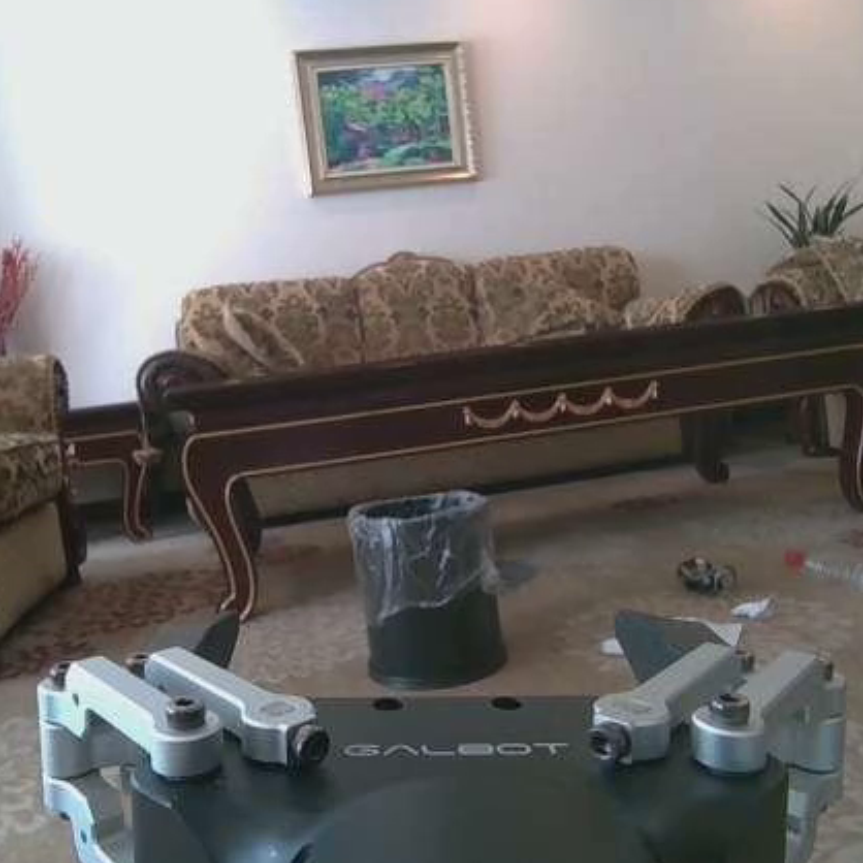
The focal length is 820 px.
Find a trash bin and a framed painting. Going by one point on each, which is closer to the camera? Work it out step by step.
Trash bin: at (422, 552), depth ≈ 119.6 cm
Framed painting: at (387, 110), depth ≈ 372.5 cm
Comparison: 119.6 < 372.5
Closer to the camera: trash bin
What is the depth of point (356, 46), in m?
3.696
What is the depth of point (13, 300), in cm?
345.6
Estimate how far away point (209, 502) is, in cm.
168.7
